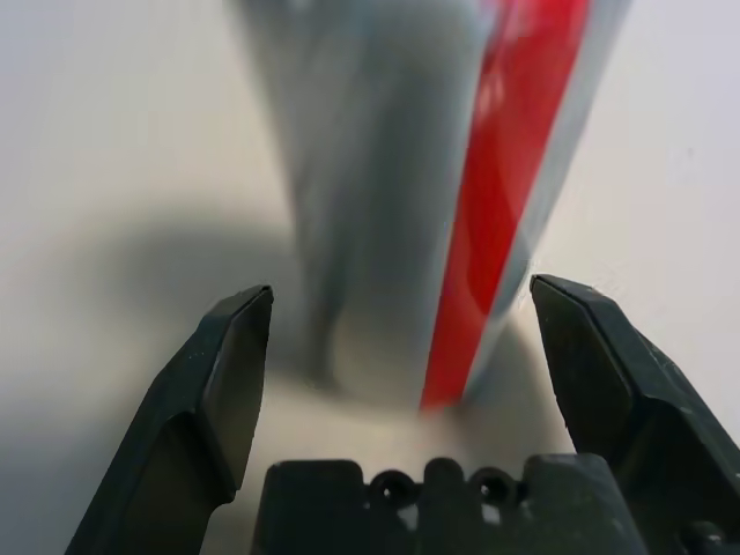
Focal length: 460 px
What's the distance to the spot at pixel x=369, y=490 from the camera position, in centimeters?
about 6 cm
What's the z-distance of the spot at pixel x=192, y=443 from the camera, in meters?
about 0.08 m
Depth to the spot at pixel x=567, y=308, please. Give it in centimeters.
about 10 cm
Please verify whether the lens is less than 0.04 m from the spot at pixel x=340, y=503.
no
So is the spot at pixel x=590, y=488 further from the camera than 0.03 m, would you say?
yes
